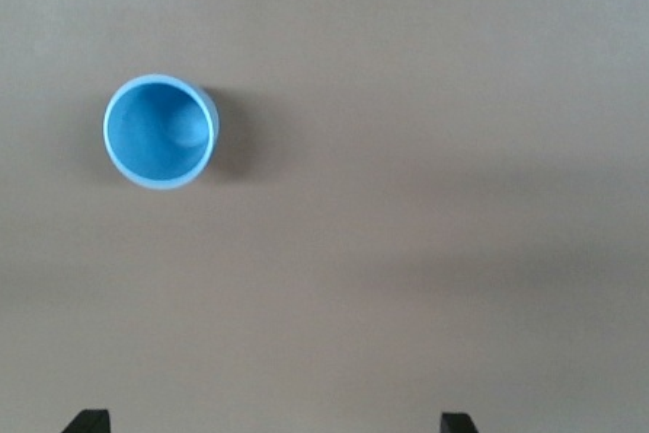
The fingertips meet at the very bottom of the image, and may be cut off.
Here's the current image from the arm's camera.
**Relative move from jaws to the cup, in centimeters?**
The cup is 12.4 cm to the left, 10.9 cm up and 34.6 cm forward.

